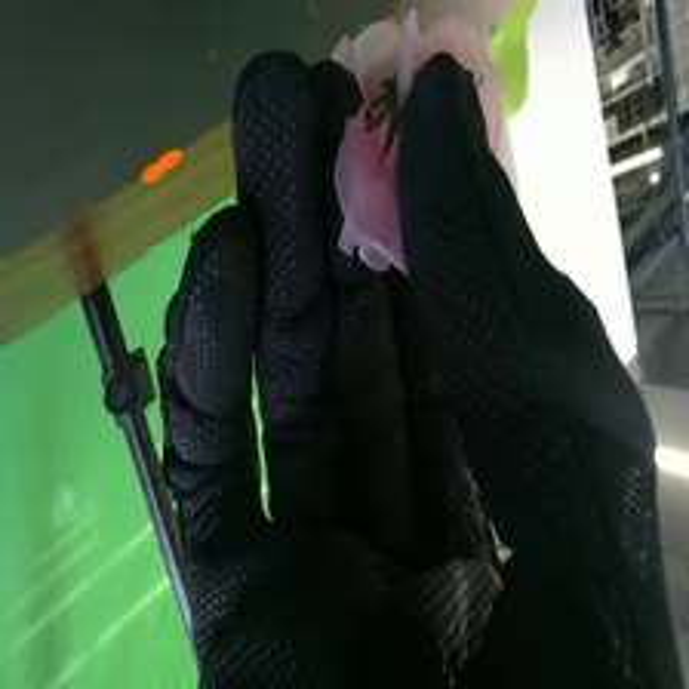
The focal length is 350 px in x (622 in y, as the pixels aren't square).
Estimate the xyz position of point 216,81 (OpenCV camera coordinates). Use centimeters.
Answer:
(-6.1, -6.8, 16.1)

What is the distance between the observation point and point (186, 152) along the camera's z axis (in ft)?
0.633

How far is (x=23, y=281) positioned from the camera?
0.667 feet

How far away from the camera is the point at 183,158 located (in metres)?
0.196

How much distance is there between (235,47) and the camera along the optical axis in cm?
15.1

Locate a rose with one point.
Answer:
[373, 192]

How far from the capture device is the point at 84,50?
4.38 inches

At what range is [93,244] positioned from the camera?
221 mm

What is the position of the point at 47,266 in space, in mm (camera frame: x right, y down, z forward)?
(-180, -26, 206)

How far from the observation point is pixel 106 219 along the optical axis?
7.99 inches

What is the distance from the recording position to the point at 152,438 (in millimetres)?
319

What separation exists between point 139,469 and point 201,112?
0.723 feet
